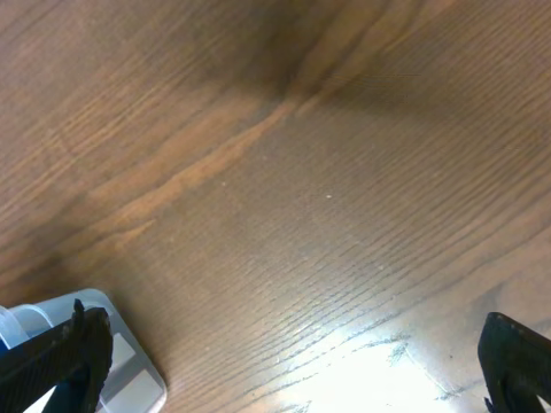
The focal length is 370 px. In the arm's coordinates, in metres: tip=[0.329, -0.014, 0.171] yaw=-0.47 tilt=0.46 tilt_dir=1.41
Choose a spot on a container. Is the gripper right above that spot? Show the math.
Container: pixel (133, 390)
Where the gripper would land: (333, 255)
Gap right in the picture ≈ -0.142 m
Gap up in the picture ≈ -0.099 m
Picture right, in the arm's axes = (cos(yaw), sin(yaw)) = (cos(-0.47), sin(-0.47)) = (0.892, -0.453)
Picture up, in the arm's axes = (-sin(yaw), cos(yaw)) = (0.453, 0.892)
Move = gap right × picture right + gap up × picture up = -0.142 × (0.892, -0.453) + (-0.099) × (0.453, 0.892) = (-0.172, -0.024) m
New position = tip + move = (0.329, -0.014) + (-0.172, -0.024) = (0.157, -0.038) m
Distance to move = √((-0.172)² + (-0.024)²) = 0.174 m
Lined up (within 0.02 m)? 0.174 ≥ 0.02, so no
